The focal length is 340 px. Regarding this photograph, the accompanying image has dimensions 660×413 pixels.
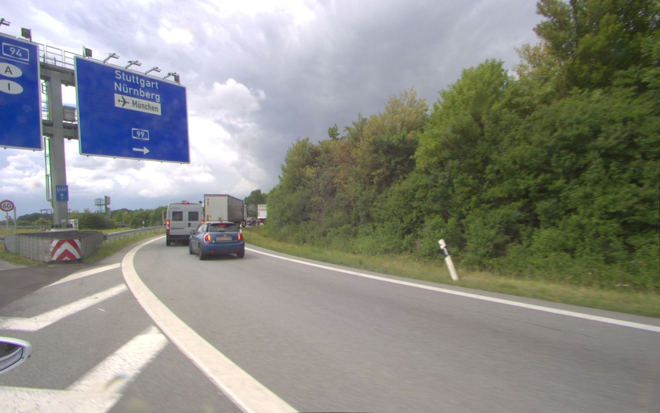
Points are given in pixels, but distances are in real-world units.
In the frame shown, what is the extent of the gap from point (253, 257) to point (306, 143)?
66.1ft

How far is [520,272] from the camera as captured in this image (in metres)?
9.34

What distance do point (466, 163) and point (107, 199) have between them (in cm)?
7858

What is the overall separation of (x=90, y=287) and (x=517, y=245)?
11283 mm

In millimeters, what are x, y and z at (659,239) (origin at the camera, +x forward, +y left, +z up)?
(7596, -7397, -572)

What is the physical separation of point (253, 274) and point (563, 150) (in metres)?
9.43

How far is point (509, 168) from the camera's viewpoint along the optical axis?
10639 mm

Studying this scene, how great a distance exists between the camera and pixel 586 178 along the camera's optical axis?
9367 mm

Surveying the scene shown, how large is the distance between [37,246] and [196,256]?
544 cm

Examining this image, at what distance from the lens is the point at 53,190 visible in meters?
19.9

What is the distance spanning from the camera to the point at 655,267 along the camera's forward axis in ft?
24.5

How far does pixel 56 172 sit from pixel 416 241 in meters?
20.4

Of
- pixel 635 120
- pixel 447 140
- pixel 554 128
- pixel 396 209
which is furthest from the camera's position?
pixel 396 209

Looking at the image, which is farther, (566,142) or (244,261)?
(244,261)

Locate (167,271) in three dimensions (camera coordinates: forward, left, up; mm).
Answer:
(9958, 4801, -1653)

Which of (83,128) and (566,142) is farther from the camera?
(83,128)

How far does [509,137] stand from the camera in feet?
35.6

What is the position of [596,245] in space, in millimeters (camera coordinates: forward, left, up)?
(8685, -6837, -814)

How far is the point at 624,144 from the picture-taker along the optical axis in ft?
28.3

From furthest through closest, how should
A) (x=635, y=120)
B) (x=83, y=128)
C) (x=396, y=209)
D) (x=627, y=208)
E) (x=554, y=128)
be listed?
(x=83, y=128) > (x=396, y=209) > (x=554, y=128) > (x=635, y=120) > (x=627, y=208)

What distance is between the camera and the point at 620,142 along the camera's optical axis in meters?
8.64

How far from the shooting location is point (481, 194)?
40.0 ft

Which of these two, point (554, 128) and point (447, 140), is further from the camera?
point (447, 140)
